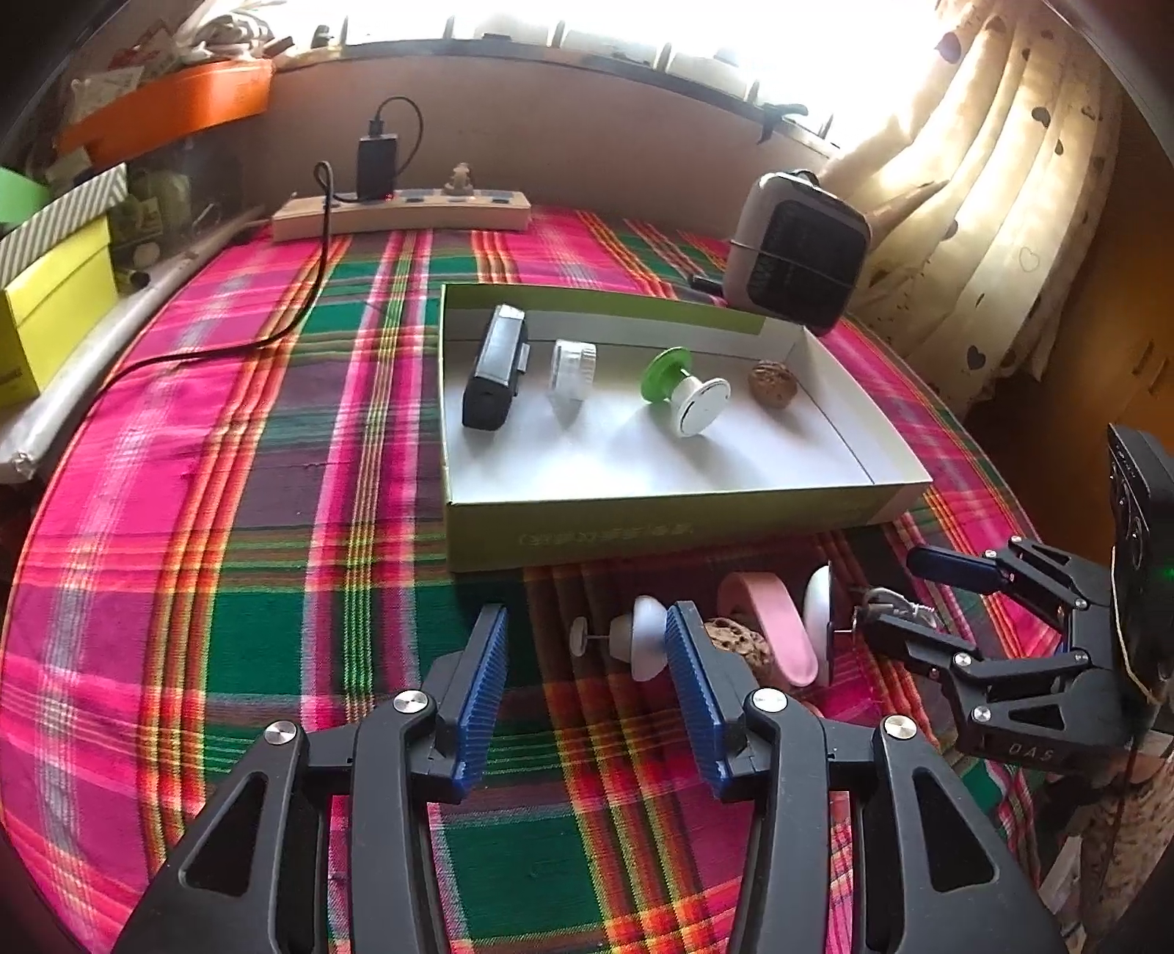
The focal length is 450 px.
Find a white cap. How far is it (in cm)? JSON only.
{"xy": [572, 362], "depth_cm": 19.5}
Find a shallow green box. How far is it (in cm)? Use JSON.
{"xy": [596, 478], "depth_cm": 18.5}
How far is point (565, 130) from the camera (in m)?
0.430
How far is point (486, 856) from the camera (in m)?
0.092
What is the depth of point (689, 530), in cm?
15.7
